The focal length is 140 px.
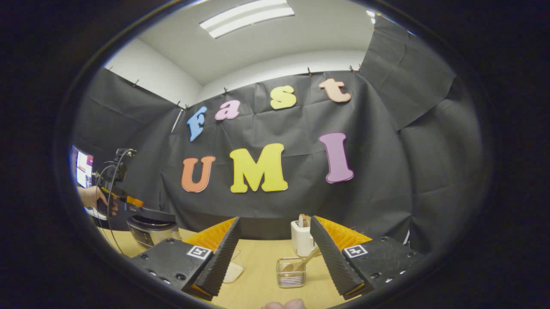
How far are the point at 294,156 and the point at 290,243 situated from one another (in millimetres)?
552

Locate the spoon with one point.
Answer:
[306,259]

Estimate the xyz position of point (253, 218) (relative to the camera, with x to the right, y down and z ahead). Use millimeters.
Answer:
(-105, 326, 741)

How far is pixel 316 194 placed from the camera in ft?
2.253

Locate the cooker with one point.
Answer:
(153, 223)

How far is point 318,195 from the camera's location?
26.89 inches

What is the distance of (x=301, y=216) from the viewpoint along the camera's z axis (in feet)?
1.971

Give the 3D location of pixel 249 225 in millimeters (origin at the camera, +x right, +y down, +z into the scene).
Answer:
(-130, 382, 742)

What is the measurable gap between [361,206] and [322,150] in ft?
1.332

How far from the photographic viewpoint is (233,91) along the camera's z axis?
1.135 meters

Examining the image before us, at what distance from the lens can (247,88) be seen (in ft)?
3.574

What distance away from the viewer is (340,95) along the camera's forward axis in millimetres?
805

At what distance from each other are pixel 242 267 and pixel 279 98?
1200 millimetres

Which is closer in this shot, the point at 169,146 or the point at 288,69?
the point at 169,146

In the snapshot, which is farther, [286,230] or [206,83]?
[206,83]

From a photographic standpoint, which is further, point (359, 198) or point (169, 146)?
point (169, 146)

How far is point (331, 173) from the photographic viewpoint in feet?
2.214

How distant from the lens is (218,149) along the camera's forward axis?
95.5 cm

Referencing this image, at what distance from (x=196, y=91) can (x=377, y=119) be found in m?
3.087

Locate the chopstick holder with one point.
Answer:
(290, 272)

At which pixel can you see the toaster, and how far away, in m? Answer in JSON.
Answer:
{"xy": [302, 237], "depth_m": 0.446}
